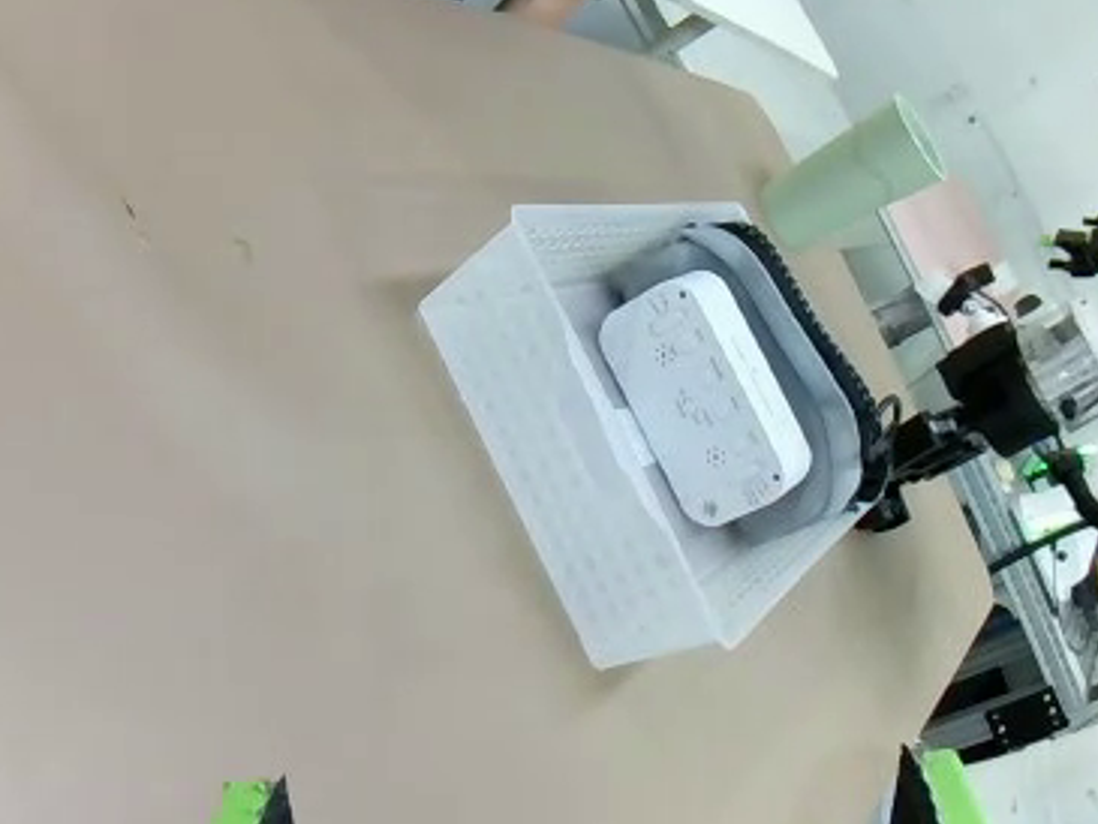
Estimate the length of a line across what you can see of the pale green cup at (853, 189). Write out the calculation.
Real size ~ 8.2 cm
Opposite edges: (823, 144), (873, 219)
Size in the image = sqrt((873 - 823)**2 + (219 - 144)**2) = 90 px
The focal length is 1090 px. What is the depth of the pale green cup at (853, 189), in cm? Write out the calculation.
Distance = focal length * real size / size in the image = 1090 * 8.2 / 90 = 99.3 cm
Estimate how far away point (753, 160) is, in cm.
99.5
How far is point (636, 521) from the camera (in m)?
0.462
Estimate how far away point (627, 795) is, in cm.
48.0
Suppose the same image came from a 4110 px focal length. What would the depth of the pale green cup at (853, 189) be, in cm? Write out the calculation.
Distance = focal length * real size / size in the image = 4110 * 8.2 / 90 = 374.5 cm
